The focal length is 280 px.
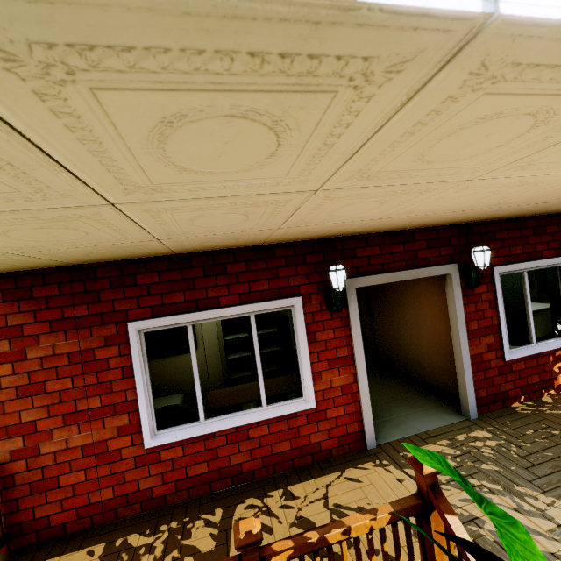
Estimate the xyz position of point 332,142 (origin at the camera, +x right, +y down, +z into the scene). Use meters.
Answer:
(0.18, -0.48, 0.97)

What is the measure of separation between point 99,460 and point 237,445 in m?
1.48

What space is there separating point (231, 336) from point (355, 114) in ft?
18.3

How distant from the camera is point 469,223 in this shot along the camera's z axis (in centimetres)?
412

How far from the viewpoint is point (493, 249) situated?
12.4 feet

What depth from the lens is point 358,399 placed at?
3.68 m

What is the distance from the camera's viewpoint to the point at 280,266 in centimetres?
350

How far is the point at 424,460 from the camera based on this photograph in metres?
0.96

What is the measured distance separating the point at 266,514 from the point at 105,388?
2.14 meters

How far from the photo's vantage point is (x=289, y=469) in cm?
347

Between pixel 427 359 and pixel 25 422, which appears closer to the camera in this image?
pixel 25 422

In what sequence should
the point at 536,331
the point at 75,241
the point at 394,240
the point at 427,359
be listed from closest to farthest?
the point at 75,241
the point at 394,240
the point at 427,359
the point at 536,331

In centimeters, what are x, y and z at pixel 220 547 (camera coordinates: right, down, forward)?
(-55, 244, 256)

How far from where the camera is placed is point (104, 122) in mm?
693

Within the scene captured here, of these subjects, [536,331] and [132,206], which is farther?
[536,331]

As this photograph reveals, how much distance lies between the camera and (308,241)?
358 cm

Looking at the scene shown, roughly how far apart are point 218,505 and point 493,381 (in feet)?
13.4

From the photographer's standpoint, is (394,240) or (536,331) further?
(536,331)

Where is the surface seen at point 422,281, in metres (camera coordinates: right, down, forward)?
(2.51, 0.02, 4.93)

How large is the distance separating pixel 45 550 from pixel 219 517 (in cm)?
173

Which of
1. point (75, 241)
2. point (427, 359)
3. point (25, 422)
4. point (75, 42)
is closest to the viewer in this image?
point (75, 42)

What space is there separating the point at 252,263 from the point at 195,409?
7.08 ft

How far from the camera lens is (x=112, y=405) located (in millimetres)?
3062
